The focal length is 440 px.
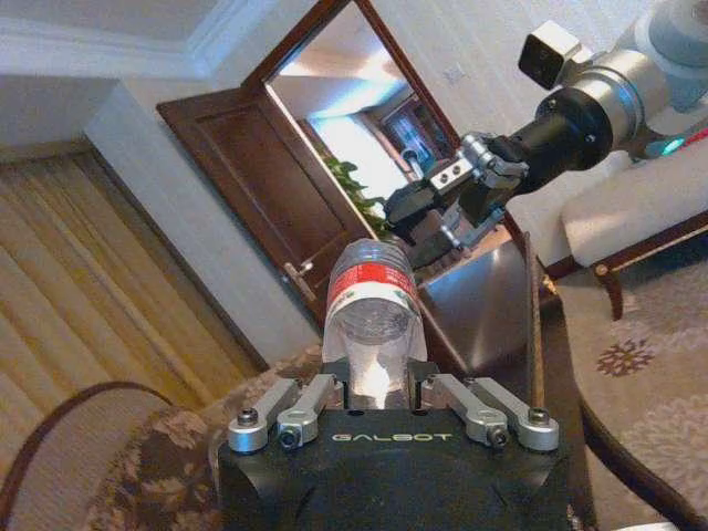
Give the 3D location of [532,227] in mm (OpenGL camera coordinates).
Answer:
(1012, 250, -2490)

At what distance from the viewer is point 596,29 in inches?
80.57

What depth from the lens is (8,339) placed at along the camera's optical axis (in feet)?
6.547

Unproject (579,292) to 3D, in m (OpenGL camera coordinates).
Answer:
(1.154, -0.112, -2.243)

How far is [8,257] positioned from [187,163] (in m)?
1.000

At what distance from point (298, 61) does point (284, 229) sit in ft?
3.660

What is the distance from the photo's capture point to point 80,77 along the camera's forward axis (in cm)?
199.3

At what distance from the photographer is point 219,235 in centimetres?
234.1

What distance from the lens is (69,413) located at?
1.550m

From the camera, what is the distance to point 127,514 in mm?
1289

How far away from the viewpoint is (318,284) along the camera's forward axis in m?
2.384

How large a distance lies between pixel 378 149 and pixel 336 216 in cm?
104.7

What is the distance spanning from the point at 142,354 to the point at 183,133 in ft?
4.110

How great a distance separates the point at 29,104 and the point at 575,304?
8.998ft

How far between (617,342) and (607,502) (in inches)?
28.80

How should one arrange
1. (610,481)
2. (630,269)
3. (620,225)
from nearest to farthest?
(610,481) < (620,225) < (630,269)

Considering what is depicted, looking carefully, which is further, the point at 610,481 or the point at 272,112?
the point at 272,112

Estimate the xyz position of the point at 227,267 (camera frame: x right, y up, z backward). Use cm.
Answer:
(-71.3, 2.1, -241.3)

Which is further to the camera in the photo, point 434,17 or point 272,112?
point 272,112

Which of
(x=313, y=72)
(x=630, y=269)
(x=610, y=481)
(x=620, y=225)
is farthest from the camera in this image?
(x=313, y=72)

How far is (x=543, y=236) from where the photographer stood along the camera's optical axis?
249.5cm

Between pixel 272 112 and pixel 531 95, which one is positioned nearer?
pixel 531 95

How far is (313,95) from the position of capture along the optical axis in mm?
2813
